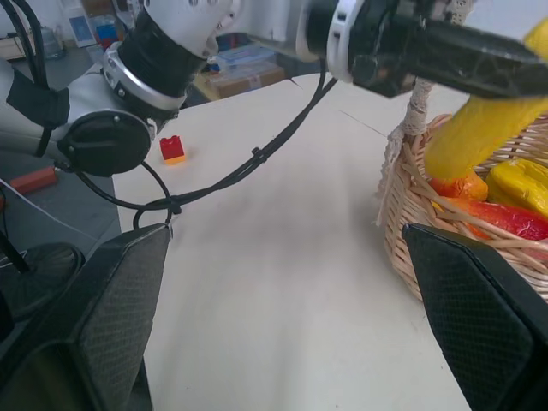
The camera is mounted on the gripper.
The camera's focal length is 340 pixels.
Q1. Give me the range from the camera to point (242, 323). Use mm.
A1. 286 mm from the camera.

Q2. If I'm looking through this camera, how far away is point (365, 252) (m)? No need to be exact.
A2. About 0.33 m.

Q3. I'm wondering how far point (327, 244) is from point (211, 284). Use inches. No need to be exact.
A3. My estimate is 5 in.

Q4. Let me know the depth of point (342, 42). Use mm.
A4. 184 mm or so.

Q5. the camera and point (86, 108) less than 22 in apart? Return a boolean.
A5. true

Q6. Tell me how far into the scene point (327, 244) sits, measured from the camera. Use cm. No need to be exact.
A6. It's 34 cm away.

